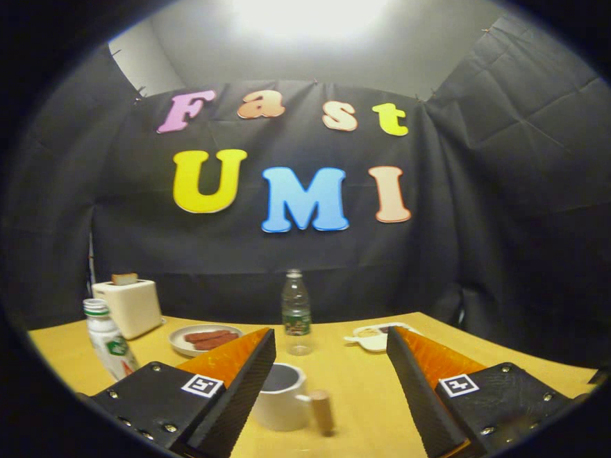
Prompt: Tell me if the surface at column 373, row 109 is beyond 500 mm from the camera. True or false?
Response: True

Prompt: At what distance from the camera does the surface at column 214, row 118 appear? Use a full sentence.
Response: Looking through the camera, the surface at column 214, row 118 is about 952 mm away.

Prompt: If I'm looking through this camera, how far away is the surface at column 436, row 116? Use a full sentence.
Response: The camera sees the surface at column 436, row 116 at a depth of 1005 mm.

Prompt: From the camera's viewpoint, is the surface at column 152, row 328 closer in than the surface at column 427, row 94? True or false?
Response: True

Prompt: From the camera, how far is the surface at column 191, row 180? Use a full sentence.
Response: The surface at column 191, row 180 appears at a camera distance of 875 mm.

